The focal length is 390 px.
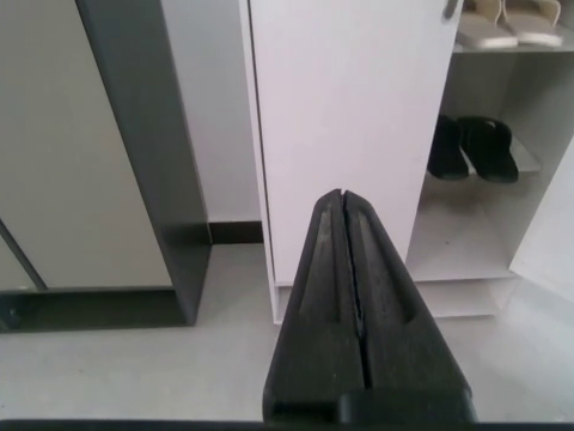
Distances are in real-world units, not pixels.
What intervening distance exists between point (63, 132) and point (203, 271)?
483 mm

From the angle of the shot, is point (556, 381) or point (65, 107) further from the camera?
point (556, 381)

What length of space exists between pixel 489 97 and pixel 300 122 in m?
0.500

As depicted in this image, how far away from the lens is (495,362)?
798mm

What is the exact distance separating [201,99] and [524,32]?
22.99 inches

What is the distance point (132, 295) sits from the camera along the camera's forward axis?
89.9 centimetres

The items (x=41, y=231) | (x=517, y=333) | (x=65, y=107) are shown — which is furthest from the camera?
(x=517, y=333)

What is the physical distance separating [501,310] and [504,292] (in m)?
0.050

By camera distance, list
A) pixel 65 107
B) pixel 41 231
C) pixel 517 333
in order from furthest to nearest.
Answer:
pixel 517 333, pixel 41 231, pixel 65 107

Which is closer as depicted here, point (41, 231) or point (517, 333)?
point (41, 231)

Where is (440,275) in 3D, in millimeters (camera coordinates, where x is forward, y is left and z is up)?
(791, -313, -123)

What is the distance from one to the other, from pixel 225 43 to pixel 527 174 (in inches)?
24.54

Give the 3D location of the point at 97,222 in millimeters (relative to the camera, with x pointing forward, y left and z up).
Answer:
(665, 311, -11)

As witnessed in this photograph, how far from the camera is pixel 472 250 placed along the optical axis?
83.1cm

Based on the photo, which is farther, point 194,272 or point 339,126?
point 194,272

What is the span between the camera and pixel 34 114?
54.5 cm

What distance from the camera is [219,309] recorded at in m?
0.910

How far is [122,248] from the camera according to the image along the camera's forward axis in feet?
2.311

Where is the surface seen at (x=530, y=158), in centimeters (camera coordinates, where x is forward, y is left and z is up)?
(70.4, -44.8, 10.5)

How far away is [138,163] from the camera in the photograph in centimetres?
59.7

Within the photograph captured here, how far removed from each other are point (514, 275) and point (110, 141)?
78.1cm

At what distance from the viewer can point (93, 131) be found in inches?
21.93

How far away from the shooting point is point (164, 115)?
708mm
